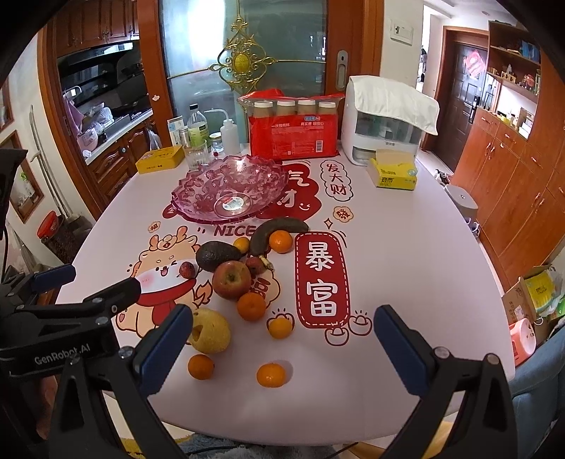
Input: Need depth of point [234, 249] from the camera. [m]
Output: 0.381 meters
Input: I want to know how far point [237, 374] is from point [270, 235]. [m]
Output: 0.258 meters
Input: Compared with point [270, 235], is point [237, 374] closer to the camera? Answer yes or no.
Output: yes
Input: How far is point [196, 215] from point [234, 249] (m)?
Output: 0.146 meters
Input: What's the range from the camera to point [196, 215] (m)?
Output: 0.451 meters
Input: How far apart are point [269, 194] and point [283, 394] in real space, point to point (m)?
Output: 0.414 meters
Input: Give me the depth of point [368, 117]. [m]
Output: 0.515 meters
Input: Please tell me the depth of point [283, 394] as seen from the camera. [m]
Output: 0.254 meters
